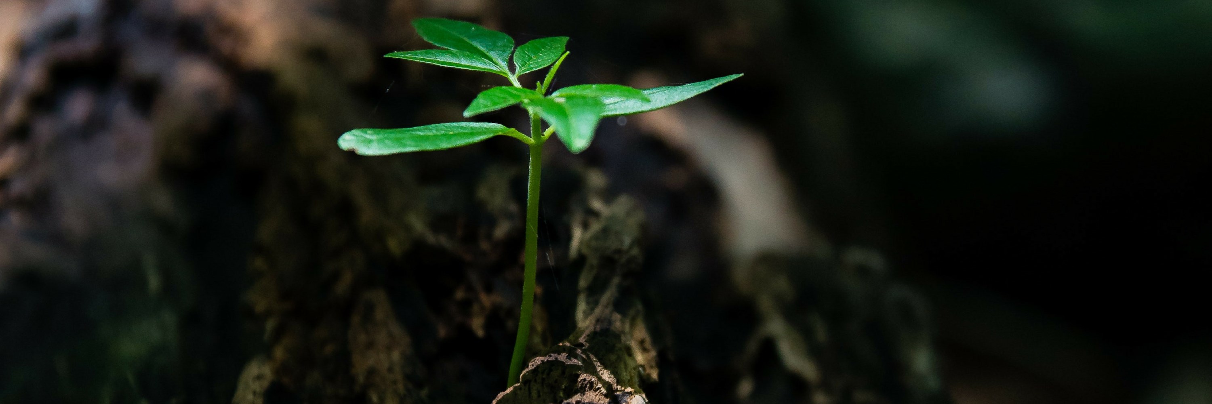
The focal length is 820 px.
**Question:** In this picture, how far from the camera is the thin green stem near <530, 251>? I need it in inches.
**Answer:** 5.4 inches.

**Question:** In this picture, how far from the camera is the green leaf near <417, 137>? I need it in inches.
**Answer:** 4.6 inches.

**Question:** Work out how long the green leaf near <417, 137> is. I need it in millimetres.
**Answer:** 25 millimetres.

